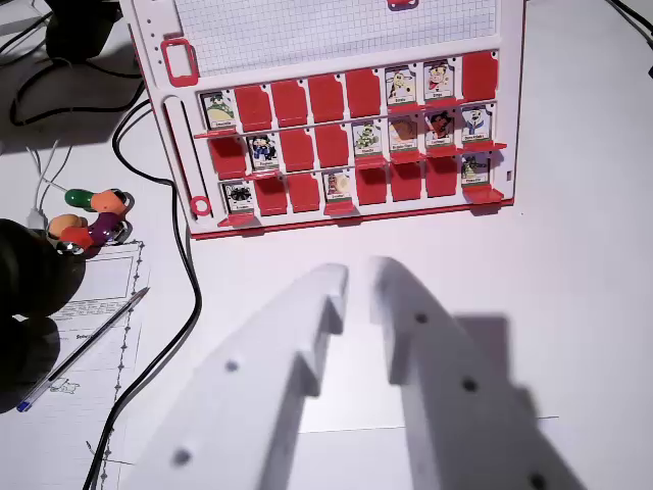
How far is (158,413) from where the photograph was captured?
0.291m

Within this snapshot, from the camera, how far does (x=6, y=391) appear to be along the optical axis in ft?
1.017

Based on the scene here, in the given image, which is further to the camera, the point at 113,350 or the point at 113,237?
the point at 113,237

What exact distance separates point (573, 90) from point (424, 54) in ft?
0.658

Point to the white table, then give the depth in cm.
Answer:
(571, 255), 30.6 cm

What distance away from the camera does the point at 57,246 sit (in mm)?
340

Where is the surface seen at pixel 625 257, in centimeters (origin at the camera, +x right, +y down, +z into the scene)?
(25.3, 2.2, 30.0)

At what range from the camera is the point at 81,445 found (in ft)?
0.941

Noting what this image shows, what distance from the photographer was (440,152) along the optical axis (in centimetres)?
30.2

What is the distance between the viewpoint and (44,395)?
0.306 metres

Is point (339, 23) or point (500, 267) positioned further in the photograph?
point (500, 267)

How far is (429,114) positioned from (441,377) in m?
0.279

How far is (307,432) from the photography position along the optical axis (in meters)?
0.274

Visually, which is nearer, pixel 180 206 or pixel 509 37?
pixel 509 37

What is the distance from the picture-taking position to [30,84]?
0.475m

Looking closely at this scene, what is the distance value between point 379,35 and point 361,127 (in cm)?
7.1

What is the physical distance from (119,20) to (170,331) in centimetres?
45.5

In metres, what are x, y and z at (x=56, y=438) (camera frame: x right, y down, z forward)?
(-0.226, 0.172, 0.291)
